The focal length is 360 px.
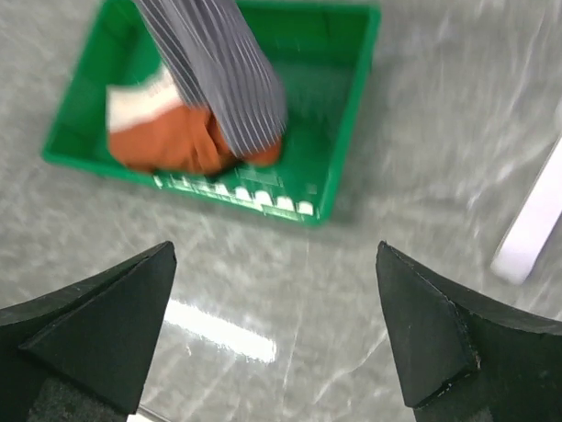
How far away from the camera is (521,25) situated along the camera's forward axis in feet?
1.282

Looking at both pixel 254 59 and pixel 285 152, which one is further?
pixel 285 152

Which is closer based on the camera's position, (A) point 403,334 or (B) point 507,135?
(A) point 403,334

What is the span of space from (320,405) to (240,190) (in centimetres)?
24.6

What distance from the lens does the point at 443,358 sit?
0.083m

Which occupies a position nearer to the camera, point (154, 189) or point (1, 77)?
point (154, 189)

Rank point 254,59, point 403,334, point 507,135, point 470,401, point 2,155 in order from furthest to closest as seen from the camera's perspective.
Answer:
point 2,155 > point 507,135 > point 254,59 > point 403,334 > point 470,401

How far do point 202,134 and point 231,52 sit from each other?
16.0cm

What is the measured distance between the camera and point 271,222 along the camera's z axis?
0.417 m

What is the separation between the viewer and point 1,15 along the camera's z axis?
0.624m

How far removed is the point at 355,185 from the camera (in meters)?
0.401

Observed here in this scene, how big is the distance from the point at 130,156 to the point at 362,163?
0.283 metres

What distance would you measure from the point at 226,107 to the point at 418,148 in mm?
220

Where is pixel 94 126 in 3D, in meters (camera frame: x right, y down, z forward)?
(-0.257, -0.116, 0.496)

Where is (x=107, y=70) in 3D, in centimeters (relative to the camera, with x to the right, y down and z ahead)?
(-24.1, -19.5, 49.8)

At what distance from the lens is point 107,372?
0.096 m

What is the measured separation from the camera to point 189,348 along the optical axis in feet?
1.348

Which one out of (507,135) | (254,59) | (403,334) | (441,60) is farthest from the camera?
(441,60)

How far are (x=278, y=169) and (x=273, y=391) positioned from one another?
0.241 metres

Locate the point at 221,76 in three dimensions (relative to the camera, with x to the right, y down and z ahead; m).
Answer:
(-0.045, -0.101, 0.272)

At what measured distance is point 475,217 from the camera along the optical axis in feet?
1.188

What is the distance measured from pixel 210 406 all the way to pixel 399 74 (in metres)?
0.429

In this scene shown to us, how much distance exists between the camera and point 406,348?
0.359 feet
